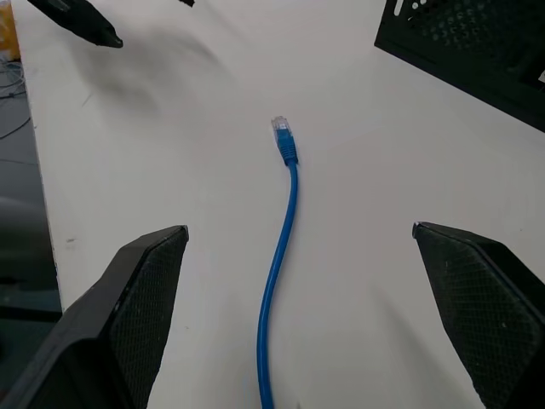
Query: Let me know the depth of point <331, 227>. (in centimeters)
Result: 19.2
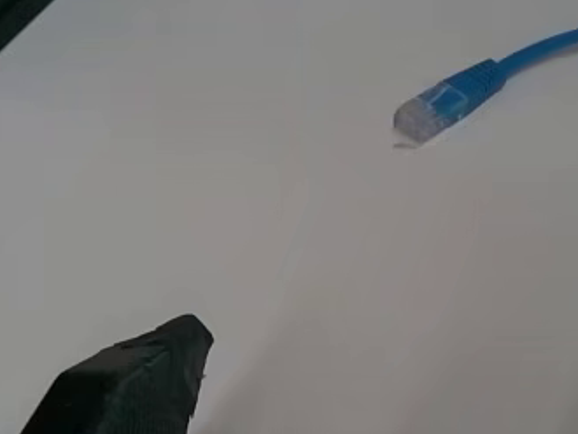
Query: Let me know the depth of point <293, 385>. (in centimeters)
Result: 15.2
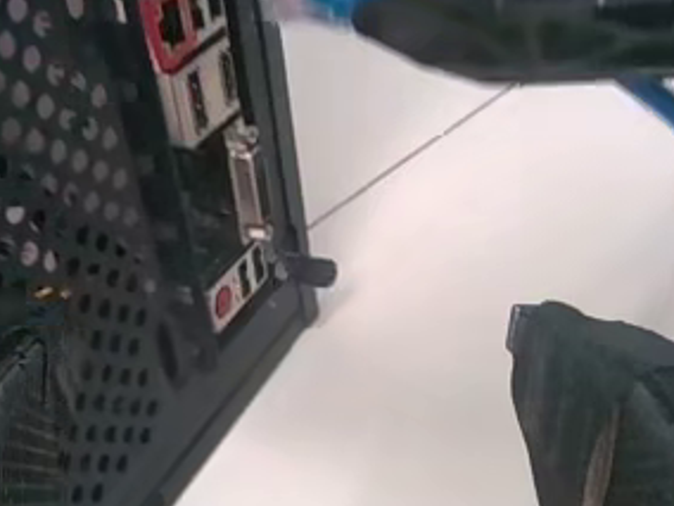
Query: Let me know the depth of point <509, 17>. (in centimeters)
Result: 15.5
